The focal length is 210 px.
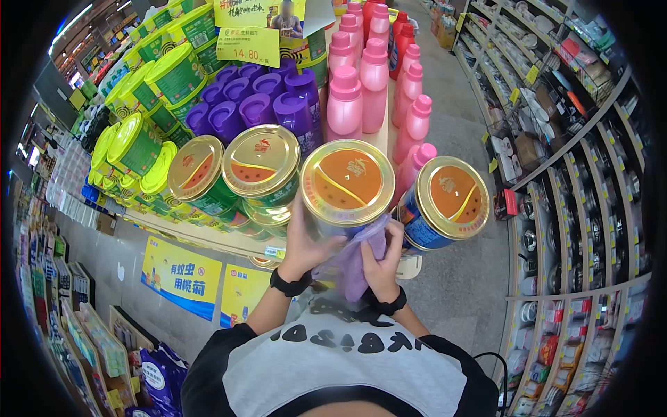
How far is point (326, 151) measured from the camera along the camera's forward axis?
1.060 feet

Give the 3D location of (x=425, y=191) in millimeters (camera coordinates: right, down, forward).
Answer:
(135, -21, 298)

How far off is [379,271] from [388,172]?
15.7 centimetres

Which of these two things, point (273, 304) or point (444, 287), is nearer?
point (273, 304)

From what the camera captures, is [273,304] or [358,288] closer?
[273,304]

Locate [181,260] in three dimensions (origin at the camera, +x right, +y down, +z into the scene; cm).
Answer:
(-128.5, 46.0, 140.3)

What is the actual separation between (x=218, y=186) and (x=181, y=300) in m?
1.584

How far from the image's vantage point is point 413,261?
674 millimetres

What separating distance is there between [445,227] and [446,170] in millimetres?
95

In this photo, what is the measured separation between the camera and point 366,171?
1.016 feet

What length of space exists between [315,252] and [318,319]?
11.2 centimetres

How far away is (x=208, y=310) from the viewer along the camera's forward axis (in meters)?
1.277

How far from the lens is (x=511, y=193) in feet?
4.527

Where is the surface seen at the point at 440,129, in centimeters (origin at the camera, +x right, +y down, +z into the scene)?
(101.3, -73.4, 178.5)

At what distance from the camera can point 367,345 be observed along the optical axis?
23.6cm

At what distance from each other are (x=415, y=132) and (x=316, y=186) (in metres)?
0.443

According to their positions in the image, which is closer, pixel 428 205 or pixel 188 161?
pixel 428 205

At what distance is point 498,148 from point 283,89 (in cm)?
215.6

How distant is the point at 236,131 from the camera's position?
36.1 cm

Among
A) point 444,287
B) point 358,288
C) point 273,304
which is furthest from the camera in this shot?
point 444,287

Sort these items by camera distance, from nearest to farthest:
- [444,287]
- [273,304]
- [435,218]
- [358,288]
[435,218] < [273,304] < [358,288] < [444,287]

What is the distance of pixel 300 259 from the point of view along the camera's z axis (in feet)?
1.125

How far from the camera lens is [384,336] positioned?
254mm
